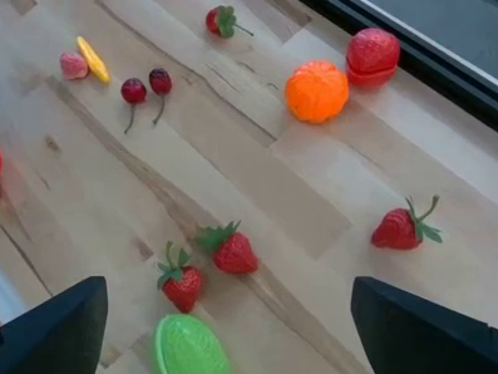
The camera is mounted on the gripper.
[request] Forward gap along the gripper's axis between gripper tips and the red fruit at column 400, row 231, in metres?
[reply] around 0.177 m
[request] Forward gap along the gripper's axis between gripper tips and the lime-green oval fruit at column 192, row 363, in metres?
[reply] around 0.122 m
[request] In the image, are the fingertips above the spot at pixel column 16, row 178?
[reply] nope
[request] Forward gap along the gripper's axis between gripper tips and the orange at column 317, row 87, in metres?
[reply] around 0.252 m
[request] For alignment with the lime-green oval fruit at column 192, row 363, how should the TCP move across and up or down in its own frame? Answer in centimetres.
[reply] left by 1.7 cm, down by 12.4 cm
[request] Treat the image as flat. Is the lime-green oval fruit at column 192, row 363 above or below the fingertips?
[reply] below
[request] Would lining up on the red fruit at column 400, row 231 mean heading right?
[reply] yep
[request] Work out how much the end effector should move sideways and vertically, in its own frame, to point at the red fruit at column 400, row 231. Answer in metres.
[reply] right by 0.132 m, down by 0.053 m
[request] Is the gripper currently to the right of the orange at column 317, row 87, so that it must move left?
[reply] nope
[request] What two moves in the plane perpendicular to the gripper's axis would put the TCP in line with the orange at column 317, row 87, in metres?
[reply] right by 0.082 m, up by 0.043 m
